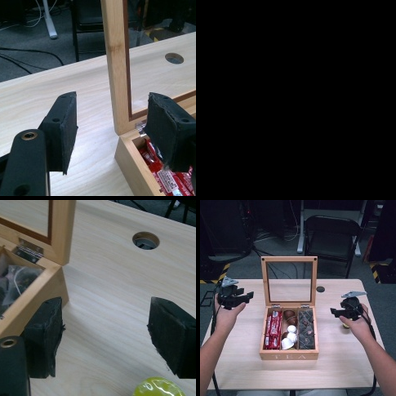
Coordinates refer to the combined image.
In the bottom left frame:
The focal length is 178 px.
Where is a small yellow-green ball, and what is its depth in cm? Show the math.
Location: (158, 386)
Opposite edges: (136, 386), (178, 386)
Span in pixels = 178 - 136 = 42 px
True span: about 4.0 cm
Distance from the camera = focal length * true span / span in pixels = 178 * 4.0 / 42 = 17.0 cm
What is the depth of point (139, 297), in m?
0.262
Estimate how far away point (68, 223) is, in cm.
17.3
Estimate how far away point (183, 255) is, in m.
0.308
